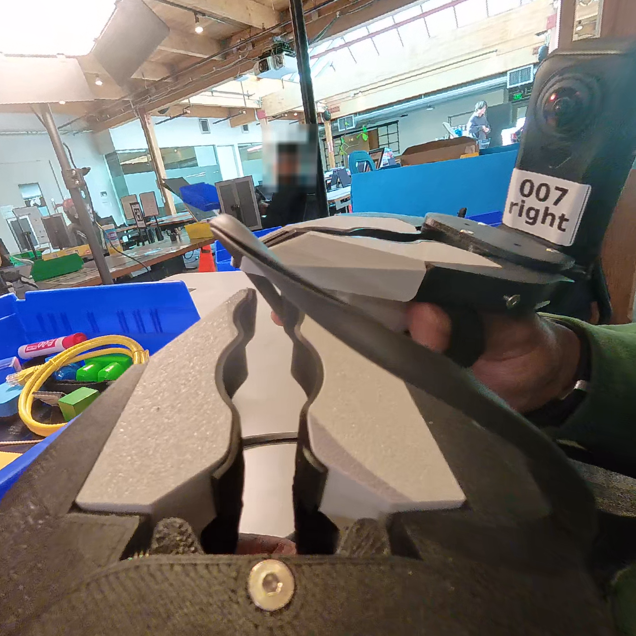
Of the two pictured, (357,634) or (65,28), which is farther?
(65,28)

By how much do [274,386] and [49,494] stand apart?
284 mm

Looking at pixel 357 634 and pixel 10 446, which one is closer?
pixel 357 634

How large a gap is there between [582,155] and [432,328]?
104 mm

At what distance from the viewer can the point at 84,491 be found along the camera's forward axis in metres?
0.060

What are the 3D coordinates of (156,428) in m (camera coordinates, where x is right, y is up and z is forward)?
(-0.033, -0.023, 0.073)

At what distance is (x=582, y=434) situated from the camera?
0.765 feet

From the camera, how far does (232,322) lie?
0.107 meters

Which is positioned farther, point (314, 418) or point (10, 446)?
point (10, 446)

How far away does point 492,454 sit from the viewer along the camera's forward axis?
7.6cm

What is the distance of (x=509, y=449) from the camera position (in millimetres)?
77

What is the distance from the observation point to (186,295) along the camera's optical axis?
33.9 centimetres

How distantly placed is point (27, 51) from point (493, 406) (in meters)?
0.912

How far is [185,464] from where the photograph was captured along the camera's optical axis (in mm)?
67

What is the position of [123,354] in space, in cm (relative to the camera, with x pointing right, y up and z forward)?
(-20.2, -3.8, 36.7)

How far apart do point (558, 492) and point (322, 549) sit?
5.79 inches

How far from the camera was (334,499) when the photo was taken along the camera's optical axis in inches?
2.77

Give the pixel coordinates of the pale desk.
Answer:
(240, 280)
